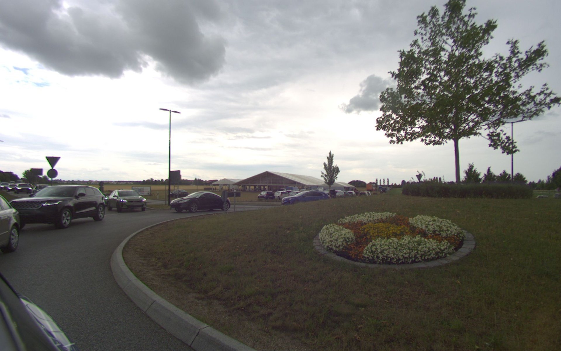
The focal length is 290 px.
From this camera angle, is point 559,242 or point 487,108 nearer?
point 559,242

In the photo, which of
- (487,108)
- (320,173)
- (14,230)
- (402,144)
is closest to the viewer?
(14,230)

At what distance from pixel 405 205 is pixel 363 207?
3.76ft

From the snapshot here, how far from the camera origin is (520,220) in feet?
19.1

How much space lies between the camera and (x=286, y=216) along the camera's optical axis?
28.1 ft

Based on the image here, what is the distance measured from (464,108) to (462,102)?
1.73 meters

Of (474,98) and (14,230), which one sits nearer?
(14,230)

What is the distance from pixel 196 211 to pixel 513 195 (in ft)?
52.6

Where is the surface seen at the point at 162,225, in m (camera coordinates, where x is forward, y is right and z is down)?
(11.27, -4.41, 1.92)

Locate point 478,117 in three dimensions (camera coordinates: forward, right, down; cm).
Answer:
(1183, 819, -226)

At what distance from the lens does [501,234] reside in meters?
4.97

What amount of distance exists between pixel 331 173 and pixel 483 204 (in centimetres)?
2397

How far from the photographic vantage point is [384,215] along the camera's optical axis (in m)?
7.10

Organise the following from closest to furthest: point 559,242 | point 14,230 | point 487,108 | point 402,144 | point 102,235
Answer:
1. point 559,242
2. point 14,230
3. point 102,235
4. point 487,108
5. point 402,144

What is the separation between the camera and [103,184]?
116 ft

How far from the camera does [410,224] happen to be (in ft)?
18.5

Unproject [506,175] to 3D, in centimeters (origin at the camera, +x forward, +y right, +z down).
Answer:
(6094, 4823, 14)

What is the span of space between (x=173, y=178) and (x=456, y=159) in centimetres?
2163

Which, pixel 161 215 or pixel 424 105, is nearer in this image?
pixel 424 105

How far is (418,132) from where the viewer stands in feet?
40.4

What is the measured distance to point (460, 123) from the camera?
978 cm

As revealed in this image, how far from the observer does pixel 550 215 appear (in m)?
6.23

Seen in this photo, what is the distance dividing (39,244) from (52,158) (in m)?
13.4
